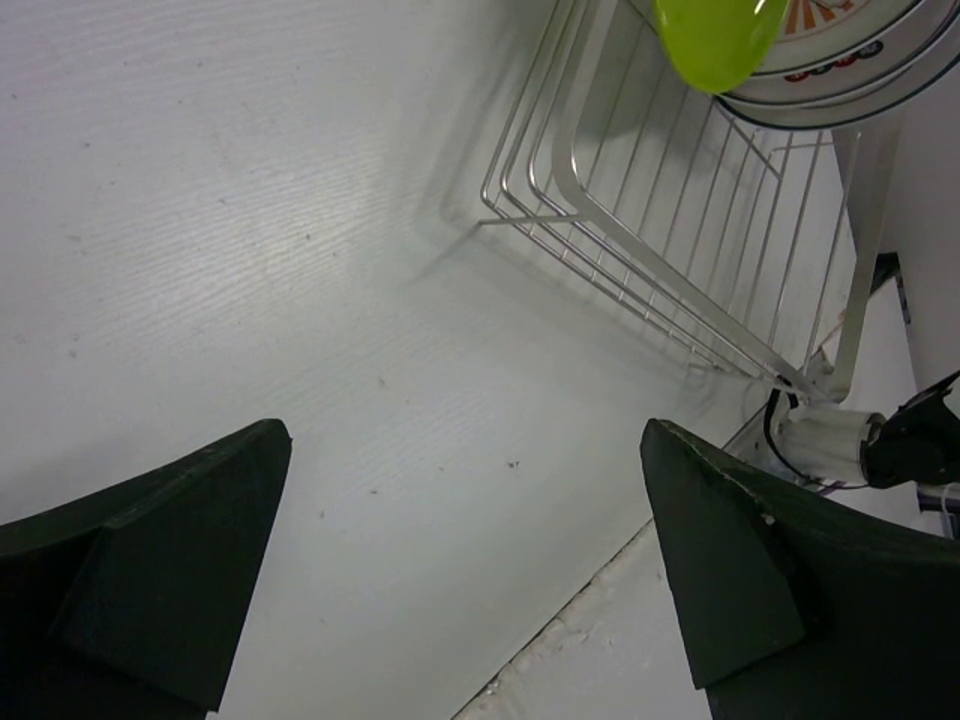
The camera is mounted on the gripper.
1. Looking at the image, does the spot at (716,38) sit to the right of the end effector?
yep
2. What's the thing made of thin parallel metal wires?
A wire rack
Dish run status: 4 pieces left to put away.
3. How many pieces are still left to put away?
4 pieces
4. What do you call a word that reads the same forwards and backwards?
It's called a palindrome.
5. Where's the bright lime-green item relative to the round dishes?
It's next to the round dishes, partly overlapping them in view.
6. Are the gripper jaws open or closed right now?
Open
